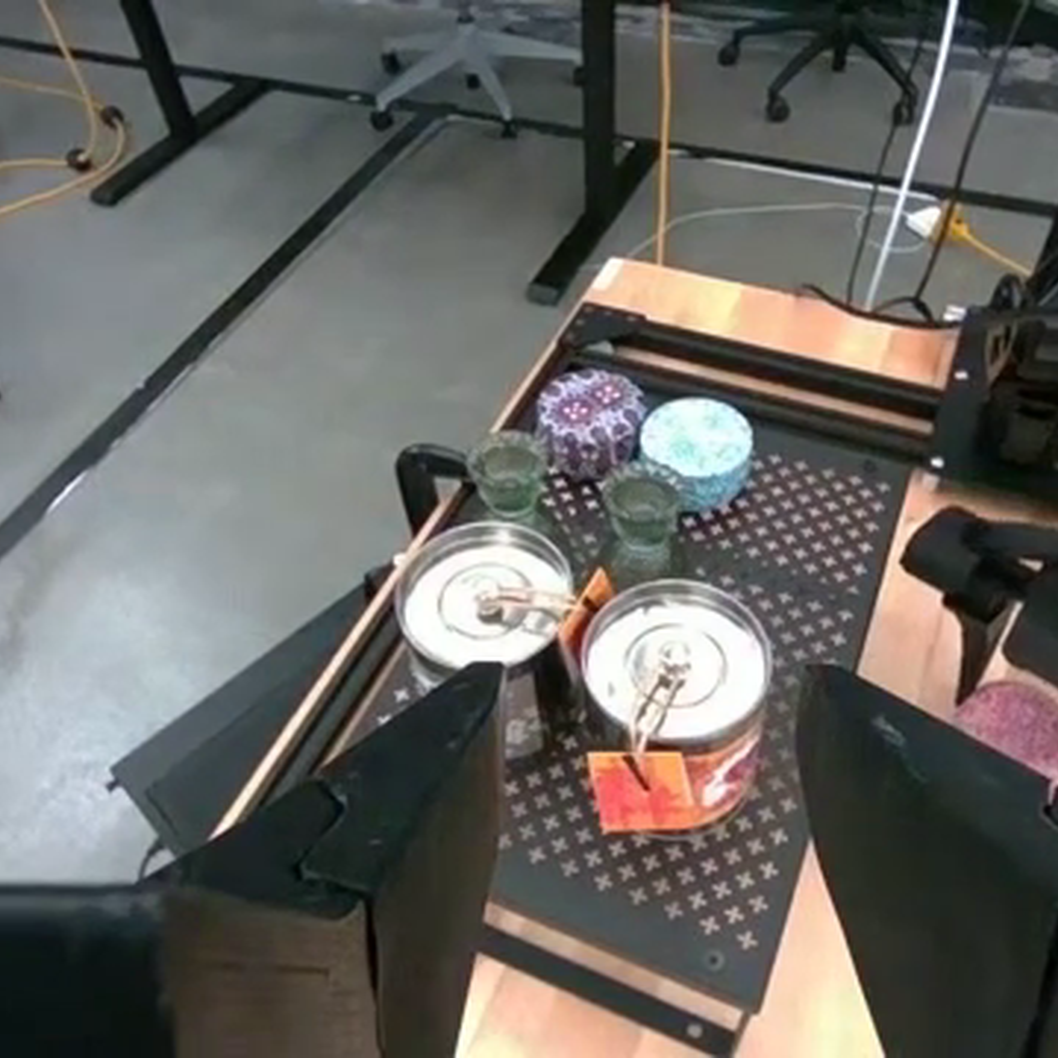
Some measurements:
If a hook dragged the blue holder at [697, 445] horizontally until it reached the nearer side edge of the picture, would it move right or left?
right

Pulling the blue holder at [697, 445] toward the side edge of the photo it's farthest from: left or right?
left

